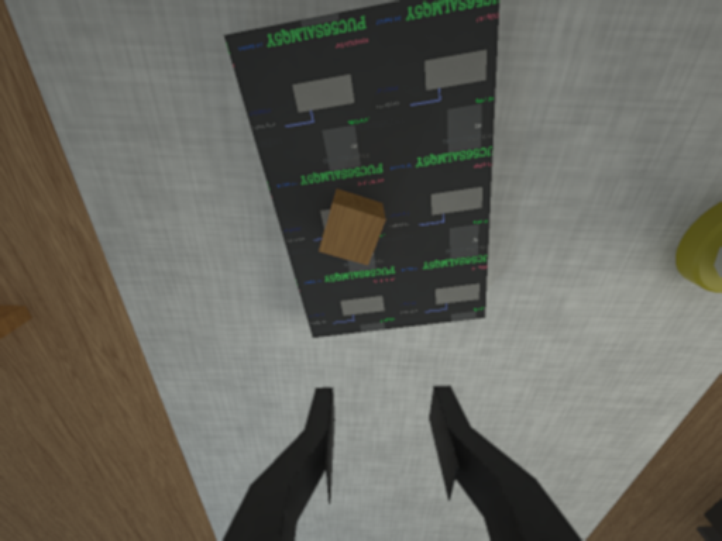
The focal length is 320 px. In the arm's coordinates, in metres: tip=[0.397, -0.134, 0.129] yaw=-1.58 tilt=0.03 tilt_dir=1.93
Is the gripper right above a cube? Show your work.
Cube: at (353, 227)
Spot straight below the gripper: (372, 240)
Gap right in the image ≈ -0.013 m
Gap up in the image ≈ 0.024 m
Image right, in the arm's axes = (cos(yaw), sin(yaw)) = (cos(-1.58), sin(-1.58)) = (-0.009, -1.000)
Image up, in the arm's axes = (-sin(yaw), cos(yaw)) = (1.000, -0.009)
Move = gap right × image right + gap up × image up = -0.013 × (-0.009, -1.000) + 0.024 × (1.000, -0.009) = (0.024, 0.013) m
Goal = tip + move = (0.397, -0.134) + (0.024, 0.013) = (0.421, -0.121) m
Length of the move = √(0.024² + 0.013²) = 0.027 m
Lined up (within 0.02 m)? 0.027 ≥ 0.02, so no
